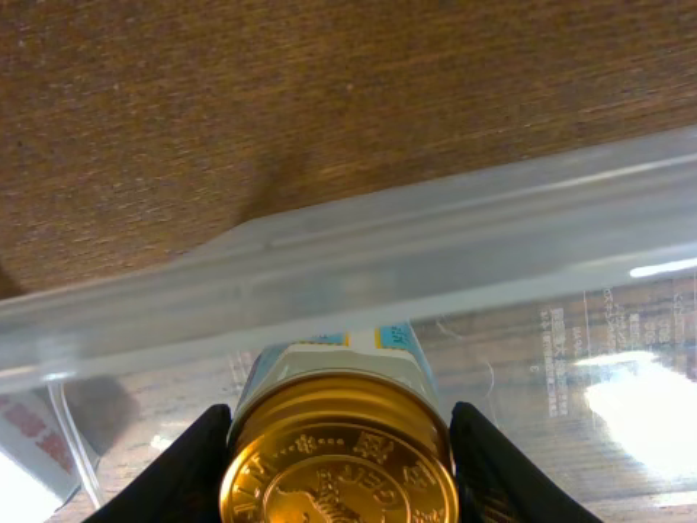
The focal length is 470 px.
Checking: how far is the surface at (92,143) from my camera right now (meters)? 0.132
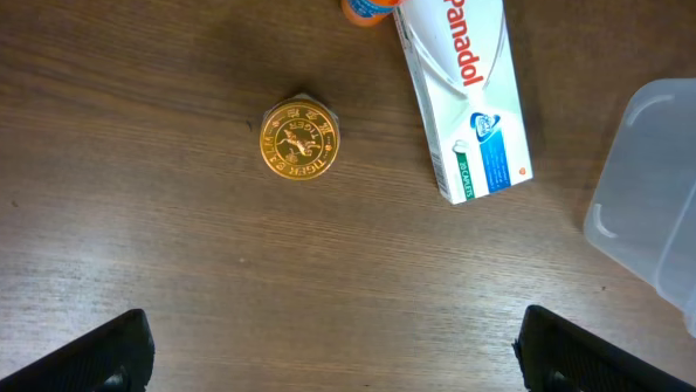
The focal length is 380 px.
Checking: how far is the surface at (556,22) from my camera right now (meters)? 0.225
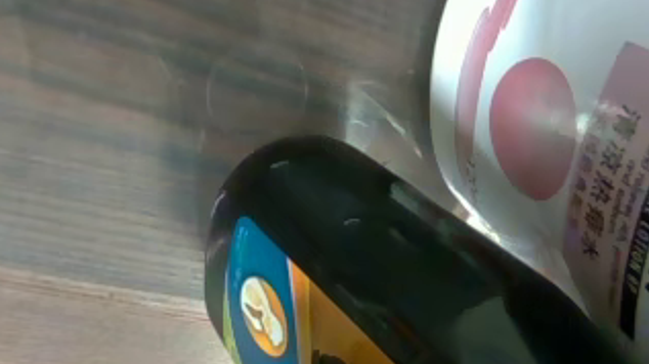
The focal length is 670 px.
Checking: how far is the surface at (518,191) from my camera right now (meters)? 0.109
